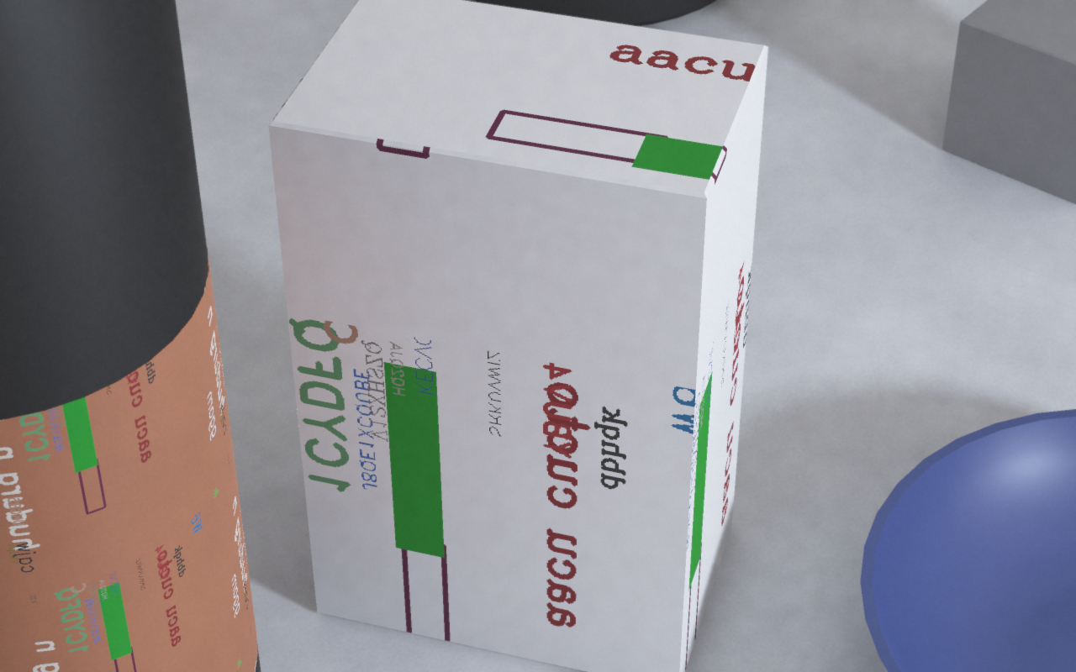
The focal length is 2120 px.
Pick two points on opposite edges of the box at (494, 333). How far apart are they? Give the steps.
Actual span ≈ 11.8 cm
Opposite edges: (287, 318), (744, 352)
Span in the image = √((744 - 287)² + (352 - 318)²) = 458 px
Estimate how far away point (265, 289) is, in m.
0.681
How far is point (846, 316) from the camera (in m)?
0.669
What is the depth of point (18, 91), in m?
0.359
